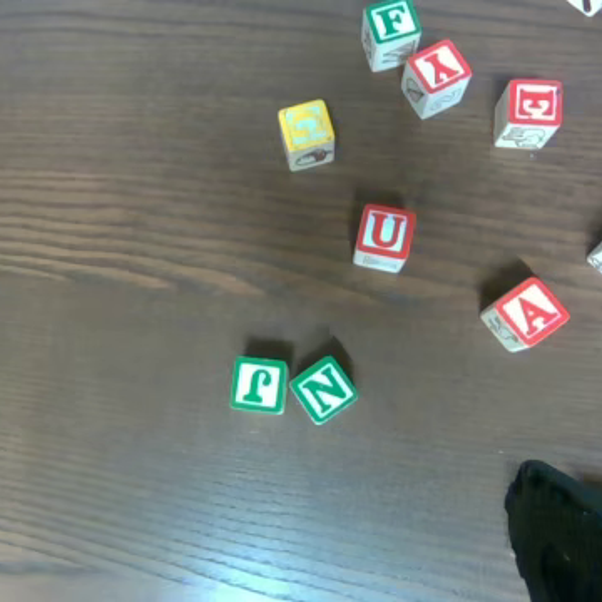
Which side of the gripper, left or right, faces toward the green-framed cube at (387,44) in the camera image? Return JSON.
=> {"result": "right"}
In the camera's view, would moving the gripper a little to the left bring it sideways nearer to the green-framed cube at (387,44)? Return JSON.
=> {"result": "no"}
